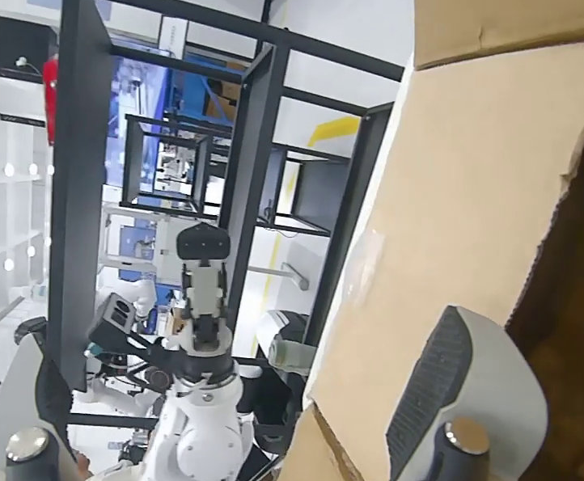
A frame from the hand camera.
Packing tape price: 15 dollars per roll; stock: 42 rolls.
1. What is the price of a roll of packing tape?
15 dollars
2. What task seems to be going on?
Handling a cardboard box
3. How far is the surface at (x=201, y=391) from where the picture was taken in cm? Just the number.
39.6
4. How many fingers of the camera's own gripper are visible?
Two gripper fingers are visible, one at each side.
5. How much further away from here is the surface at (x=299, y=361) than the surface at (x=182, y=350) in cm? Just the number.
60.2
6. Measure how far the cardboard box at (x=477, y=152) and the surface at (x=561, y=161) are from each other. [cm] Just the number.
4.1
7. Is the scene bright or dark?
The scene is brightly lit overall, with a darker patch at the right edge.
